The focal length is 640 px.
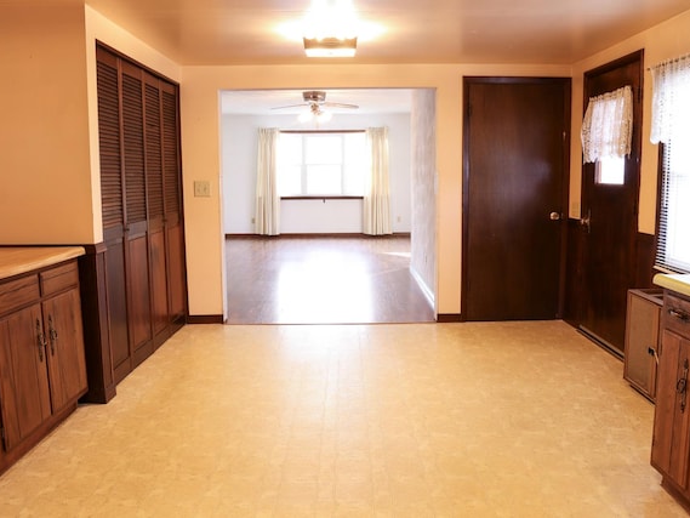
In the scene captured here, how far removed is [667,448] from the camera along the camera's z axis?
2.48 meters

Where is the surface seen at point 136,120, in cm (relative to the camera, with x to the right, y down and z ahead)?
(-140, -93, 427)

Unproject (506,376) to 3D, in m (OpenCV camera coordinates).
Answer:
(1.02, 0.75, 4.02)

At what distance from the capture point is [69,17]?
3.37 meters

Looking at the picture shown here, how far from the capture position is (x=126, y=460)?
114 inches

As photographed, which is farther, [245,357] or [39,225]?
[245,357]

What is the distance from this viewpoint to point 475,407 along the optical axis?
350cm

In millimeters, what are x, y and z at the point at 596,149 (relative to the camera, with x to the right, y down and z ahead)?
(1864, -810, 4706)

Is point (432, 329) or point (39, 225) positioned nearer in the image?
point (39, 225)

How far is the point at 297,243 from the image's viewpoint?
11397 millimetres

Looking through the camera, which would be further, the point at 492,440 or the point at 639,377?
the point at 639,377

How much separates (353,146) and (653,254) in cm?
880

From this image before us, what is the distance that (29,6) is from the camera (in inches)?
131

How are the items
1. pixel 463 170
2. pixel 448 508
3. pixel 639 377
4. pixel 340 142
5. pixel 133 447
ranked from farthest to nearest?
pixel 340 142 > pixel 463 170 > pixel 639 377 > pixel 133 447 > pixel 448 508

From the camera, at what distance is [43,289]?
10.0 feet

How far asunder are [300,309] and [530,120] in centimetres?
267

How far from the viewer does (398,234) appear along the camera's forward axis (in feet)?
40.3

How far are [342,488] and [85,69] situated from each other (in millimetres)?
2523

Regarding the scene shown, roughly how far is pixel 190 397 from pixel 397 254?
20.9ft

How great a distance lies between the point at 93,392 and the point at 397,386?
5.74 ft

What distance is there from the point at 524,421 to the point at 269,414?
4.40 feet

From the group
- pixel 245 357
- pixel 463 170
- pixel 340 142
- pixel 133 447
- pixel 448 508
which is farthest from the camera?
pixel 340 142

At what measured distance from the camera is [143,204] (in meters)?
4.42
